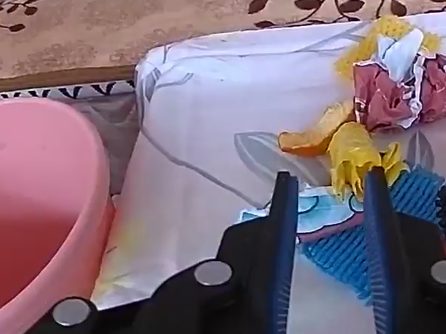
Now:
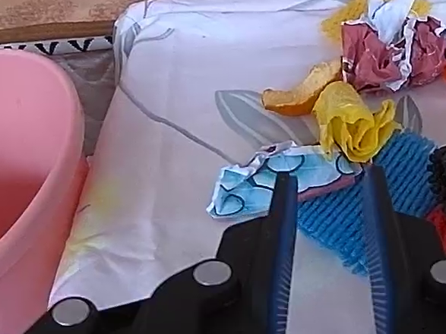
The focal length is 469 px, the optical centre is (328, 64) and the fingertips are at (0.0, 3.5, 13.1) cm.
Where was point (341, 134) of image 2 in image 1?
[351, 176]
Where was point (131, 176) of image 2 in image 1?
[155, 218]
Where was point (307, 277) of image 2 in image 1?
[320, 306]
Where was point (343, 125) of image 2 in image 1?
[352, 168]
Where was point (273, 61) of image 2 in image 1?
[289, 102]
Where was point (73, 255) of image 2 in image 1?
[102, 294]
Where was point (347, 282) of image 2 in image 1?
[360, 313]
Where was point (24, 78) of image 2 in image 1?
[49, 125]
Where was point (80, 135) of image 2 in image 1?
[105, 177]
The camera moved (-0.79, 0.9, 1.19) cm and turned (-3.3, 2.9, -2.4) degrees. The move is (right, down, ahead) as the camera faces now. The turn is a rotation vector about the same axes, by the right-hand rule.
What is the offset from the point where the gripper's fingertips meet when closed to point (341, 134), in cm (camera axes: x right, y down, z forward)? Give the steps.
Match in image 1: (351, 176)
Lens distortion: small
With the camera's turn undone = (351, 176) rotated by (3.3, -2.9, 2.4) degrees = (323, 148)
Parallax in x = 323 - 341 = -18 px
Pixels from centre = 323 - 328 = -5 px
Depth = (focal length * move right - pixels from centre * move ahead) / parallax = (469 * (-0.79) - (-5) * 1.19) / (-18) = (-370.51 - (-5.95)) / (-18) = -364.56 / (-18) = 20.3 cm
Right of the camera = (x - centre x) * depth / focal length = (341 - 328) * 20.3 / 469 = 0.6 cm
Down from the camera = (y - centre y) * depth / focal length = (134 - 64) * 20.3 / 469 = 3.0 cm
From the fingertips = (right, down, depth) - fingertips = (0.6, 3.0, 20.3) - (0.0, 3.5, 13.1) = (0.6, -0.5, 7.2) cm
Is that point where the fingertips would close? no
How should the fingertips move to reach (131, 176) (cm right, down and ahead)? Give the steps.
Match in image 1: (155, 218)
Lens distortion: too large to triangulate
Depth by eye ~ 23.8 cm
Right of the camera ~ -10.9 cm
Down from the camera ~ 6.2 cm
From the fingertips = (right, down, depth) - fingertips = (-10.9, 6.2, 23.8) - (0.0, 3.5, 13.1) = (-10.9, 2.7, 10.7) cm
Is that point where the fingertips would close? no
